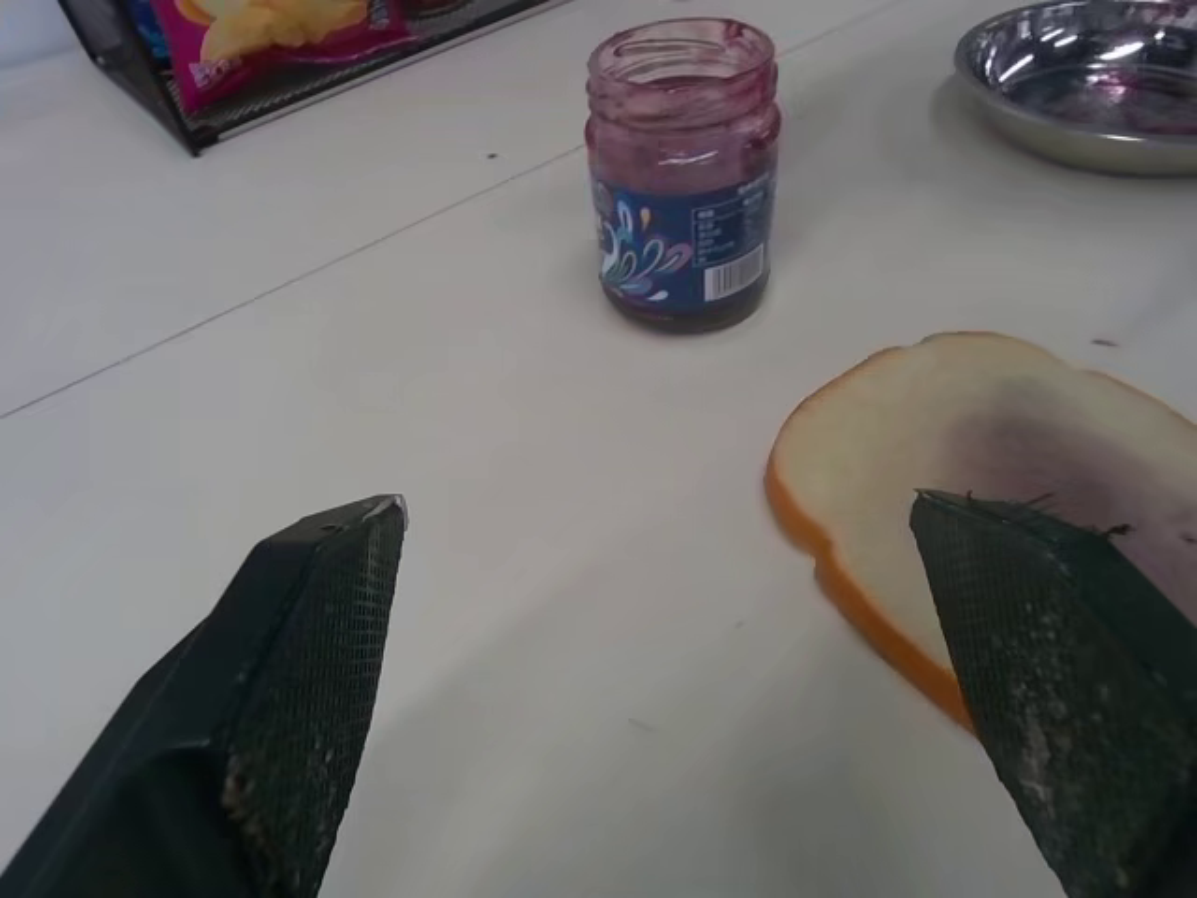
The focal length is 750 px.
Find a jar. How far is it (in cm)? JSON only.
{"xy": [683, 126], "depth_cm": 19.0}
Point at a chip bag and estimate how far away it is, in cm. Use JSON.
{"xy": [227, 42], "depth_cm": 37.5}
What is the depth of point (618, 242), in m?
0.22
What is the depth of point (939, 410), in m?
0.19
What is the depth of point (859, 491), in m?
0.18
